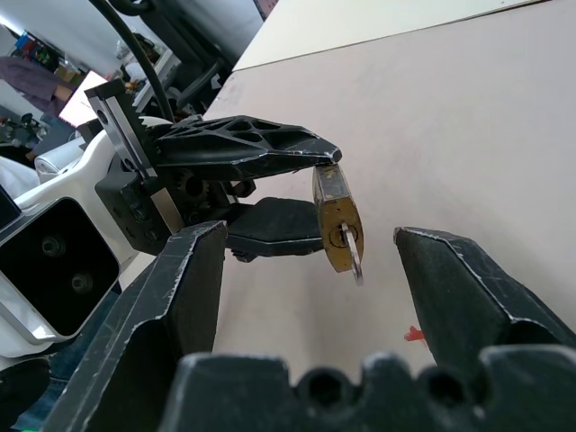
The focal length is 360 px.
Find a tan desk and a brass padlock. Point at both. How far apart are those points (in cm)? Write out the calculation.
Tan desk: at (450, 118), depth: about 23.4 cm
Brass padlock: at (335, 221), depth: about 9.4 cm
Difference in the image plane: about 11.7 cm
Depth difference = 23.4 - 9.4 = 14.0 cm
Straight-line distance = sqrt(difference in the image plane^2 + depth difference^2) = sqrt(11.7^2 + 14.0^2) = 18.2 cm
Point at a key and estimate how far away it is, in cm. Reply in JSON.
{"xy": [354, 257], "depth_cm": 9.0}
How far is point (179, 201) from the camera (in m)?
0.143
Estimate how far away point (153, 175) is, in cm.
13.4
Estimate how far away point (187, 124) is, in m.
0.147
